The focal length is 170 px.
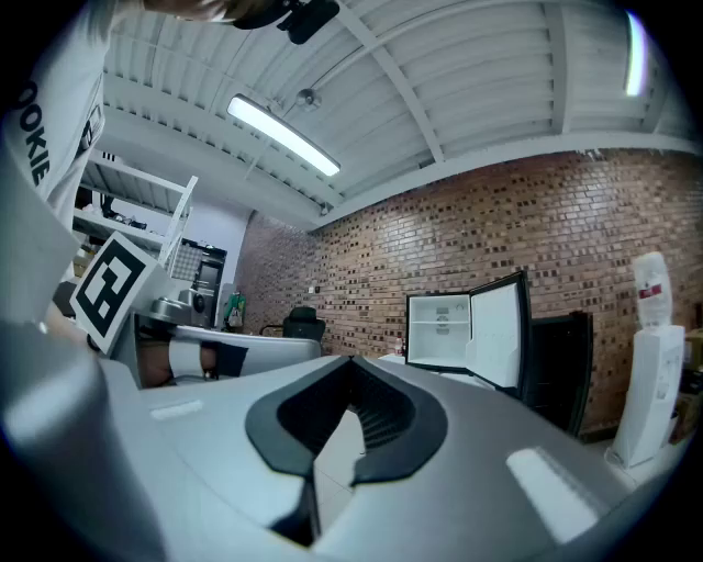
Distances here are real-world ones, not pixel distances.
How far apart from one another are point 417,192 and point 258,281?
3924mm

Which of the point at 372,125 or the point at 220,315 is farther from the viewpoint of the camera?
the point at 220,315

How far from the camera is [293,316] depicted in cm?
172.2

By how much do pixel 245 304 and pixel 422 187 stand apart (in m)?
4.93

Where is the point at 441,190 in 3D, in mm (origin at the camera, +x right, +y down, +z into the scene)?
(892, -859, 1436)

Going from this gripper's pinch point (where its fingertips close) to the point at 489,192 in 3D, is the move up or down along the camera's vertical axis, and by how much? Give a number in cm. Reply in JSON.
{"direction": "up", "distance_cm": 79.2}

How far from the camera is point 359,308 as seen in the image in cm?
174.7

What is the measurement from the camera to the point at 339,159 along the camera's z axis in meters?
1.82

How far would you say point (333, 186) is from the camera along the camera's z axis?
227.7 cm

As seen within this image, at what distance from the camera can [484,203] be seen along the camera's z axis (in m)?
1.14

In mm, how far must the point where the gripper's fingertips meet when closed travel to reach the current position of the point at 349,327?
1746

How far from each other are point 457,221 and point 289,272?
2.65 m

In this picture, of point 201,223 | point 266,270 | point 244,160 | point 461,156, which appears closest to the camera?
point 461,156

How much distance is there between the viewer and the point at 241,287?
4870 millimetres

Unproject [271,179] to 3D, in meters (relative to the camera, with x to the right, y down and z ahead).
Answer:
(-1.146, -1.383, 2.040)

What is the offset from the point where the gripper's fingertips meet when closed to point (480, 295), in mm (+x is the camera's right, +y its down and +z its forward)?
(637, 45, 584)

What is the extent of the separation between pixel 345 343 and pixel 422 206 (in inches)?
65.41

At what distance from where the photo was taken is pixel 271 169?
1.91 meters

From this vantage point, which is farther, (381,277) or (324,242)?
(324,242)

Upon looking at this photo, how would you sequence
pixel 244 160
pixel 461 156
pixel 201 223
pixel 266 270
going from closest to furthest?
pixel 461 156 < pixel 244 160 < pixel 266 270 < pixel 201 223

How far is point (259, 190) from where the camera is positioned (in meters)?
1.92

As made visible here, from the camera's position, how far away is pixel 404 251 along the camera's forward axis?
5.131 feet

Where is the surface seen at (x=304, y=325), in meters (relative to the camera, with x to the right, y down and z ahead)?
(-0.508, 0.535, 1.710)

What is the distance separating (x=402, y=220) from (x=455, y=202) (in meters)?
0.55

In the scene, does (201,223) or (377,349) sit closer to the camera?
(377,349)

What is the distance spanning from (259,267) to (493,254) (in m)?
4.59

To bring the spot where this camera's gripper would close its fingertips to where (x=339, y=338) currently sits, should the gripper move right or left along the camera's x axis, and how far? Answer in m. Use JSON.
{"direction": "left", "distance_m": 0.130}
